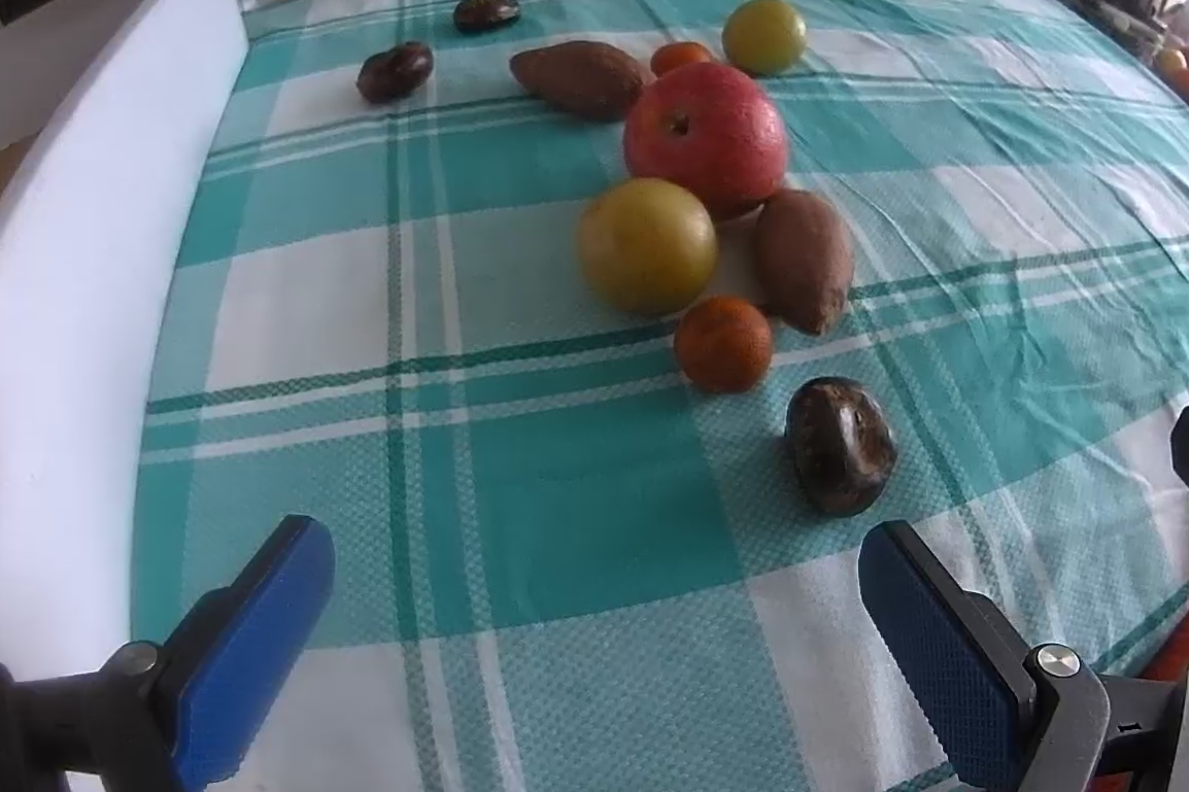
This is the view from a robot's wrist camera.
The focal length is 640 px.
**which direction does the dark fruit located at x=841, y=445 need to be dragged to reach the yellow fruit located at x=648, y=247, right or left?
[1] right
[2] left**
[2]

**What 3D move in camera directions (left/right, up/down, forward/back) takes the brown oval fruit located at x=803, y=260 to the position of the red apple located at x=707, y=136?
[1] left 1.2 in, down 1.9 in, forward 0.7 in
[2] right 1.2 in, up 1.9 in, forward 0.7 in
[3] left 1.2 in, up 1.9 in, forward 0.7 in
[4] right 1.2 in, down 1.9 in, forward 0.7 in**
[3]

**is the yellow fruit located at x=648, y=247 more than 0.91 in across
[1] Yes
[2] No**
[1]

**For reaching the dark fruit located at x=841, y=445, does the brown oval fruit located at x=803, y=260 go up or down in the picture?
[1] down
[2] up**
[1]

